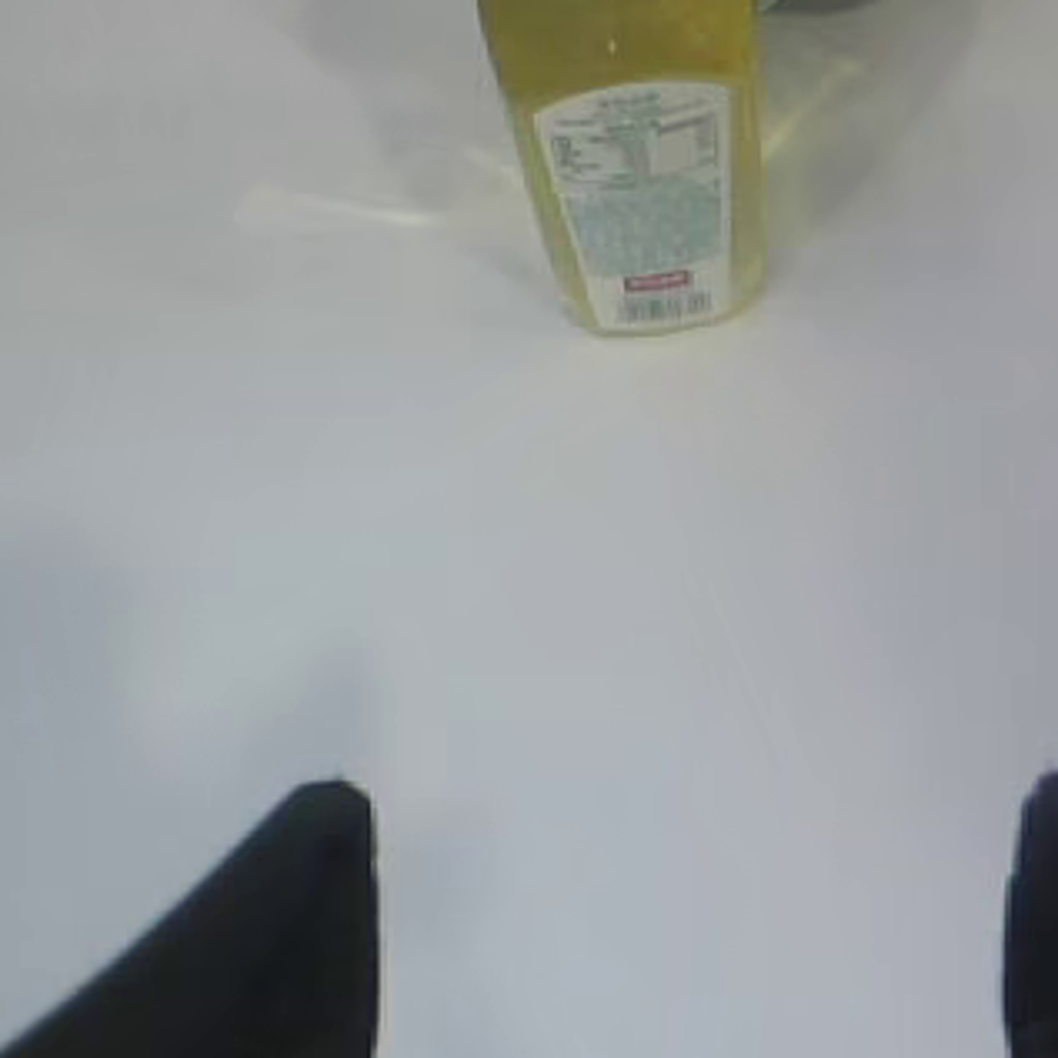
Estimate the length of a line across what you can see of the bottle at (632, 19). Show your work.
Real span: about 5.8 cm
Endpoints: (481, 30), (754, 11)
Span in pixels = sqrt((754 - 481)^2 + (30 - 11)^2) = 274 px
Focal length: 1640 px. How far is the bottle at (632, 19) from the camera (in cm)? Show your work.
Depth = focal length * real span / span in pixels = 1640 * 5.8 / 274 = 34.7 cm
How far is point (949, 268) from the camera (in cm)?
46.5
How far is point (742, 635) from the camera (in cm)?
43.2
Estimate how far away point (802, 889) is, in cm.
40.9
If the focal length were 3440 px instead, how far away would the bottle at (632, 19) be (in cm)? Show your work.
Depth = focal length * real span / span in pixels = 3440 * 5.8 / 274 = 72.8 cm
